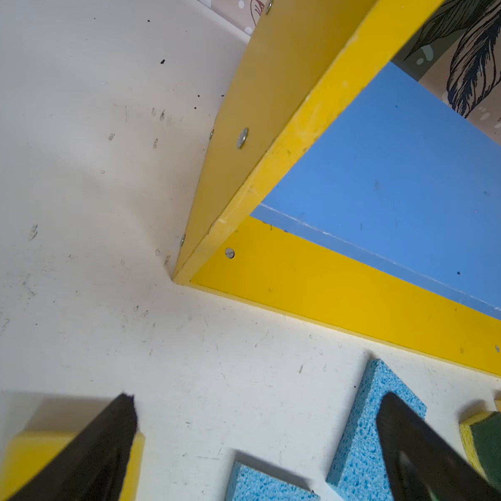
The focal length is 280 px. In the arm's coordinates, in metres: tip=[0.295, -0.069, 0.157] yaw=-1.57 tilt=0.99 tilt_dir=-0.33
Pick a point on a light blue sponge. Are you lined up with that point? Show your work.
Light blue sponge: pixel (358, 481)
Going straight down, the gripper lands at: (163, 398)
Gap right in the picture: about 0.167 m
Gap up in the picture: about -0.062 m
Picture right, in the arm's axes = (cos(yaw), sin(yaw)) = (cos(-1.57), sin(-1.57)) = (0.001, -1.000)
Picture up, in the arm's axes = (-sin(yaw), cos(yaw)) = (1.000, 0.001)
Move = gap right * picture right + gap up * picture up = 0.167 * (0.001, -1.000) + (-0.062) * (1.000, 0.001) = (-0.062, -0.167) m
Target = tip + move = (0.295, -0.069) + (-0.062, -0.167) = (0.233, -0.236) m
Length of the move = sqrt((-0.062)^2 + (-0.167)^2) = 0.178 m
Lined up (within 0.02 m)? 0.178 >= 0.02, so no
